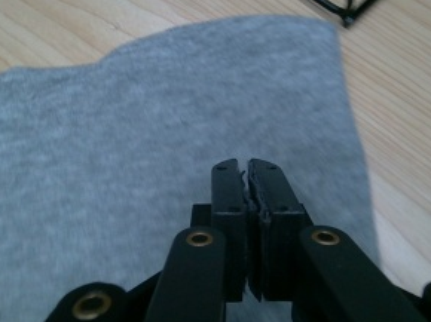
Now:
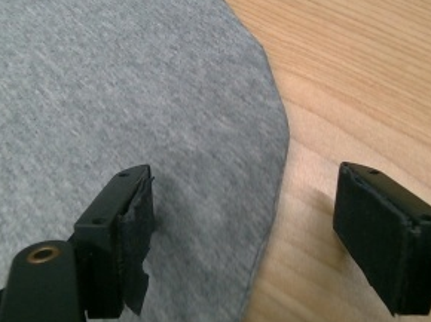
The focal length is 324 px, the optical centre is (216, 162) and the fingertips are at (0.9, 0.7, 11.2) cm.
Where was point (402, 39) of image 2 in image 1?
[427, 100]
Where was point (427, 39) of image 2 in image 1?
out of view
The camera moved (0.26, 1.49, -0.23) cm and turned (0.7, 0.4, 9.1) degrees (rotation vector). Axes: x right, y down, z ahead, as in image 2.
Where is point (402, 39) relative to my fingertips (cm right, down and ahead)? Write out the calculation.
In image 1: (427, 100)
Lens distortion: small
With the camera's turn undone = (427, 100) rotated by (-0.7, -0.4, -9.1) degrees = (411, 72)
Shift in y = 72 - 39 = 33 px
Pixels from centre = 72 - 162 = -90 px
Depth = (focal length * move down - pixels from centre * move ahead) / shift = (324 * 1.49 - (-90) * (-0.23)) / 33 = (482.76 - 20.7) / 33 = 462.06 / 33 = 14.0 cm
Right of the camera = (x - centre x) * depth / focal length = (402 - 216) * 14.0 / 324 = 8.0 cm
Down from the camera = (y - centre y) * depth / focal length = (39 - 162) * 14.0 / 324 = -5.3 cm
Offset = (right, down, depth) - fingertips = (8.0, -5.3, 14.0) - (0.9, 0.7, 11.2) = (7.1, -6.0, 2.8) cm
Would the fingertips close on that exact spot? no
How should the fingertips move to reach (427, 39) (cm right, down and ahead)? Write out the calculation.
In image 1: out of view, so can't triangulate
Depth by eye: about 13.5 cm
Right of the camera = (x - centre x) * depth / focal length = (427 - 216) * 13.5 / 324 = 8.8 cm
Down from the camera = (y - centre y) * depth / focal length = (39 - 162) * 13.5 / 324 = -5.1 cm
Offset = (right, down, depth) - fingertips = (8.8, -5.1, 13.5) - (0.9, 0.7, 11.2) = (7.9, -5.8, 2.3) cm
Would the fingertips close on that exact spot? no
